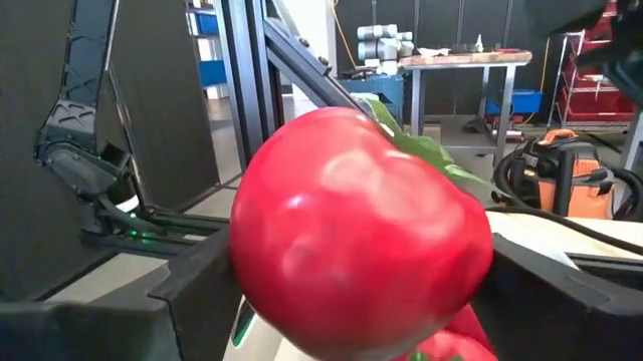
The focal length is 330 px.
distance, fingertips to the red tomato at 358,250 (meters): 0.039
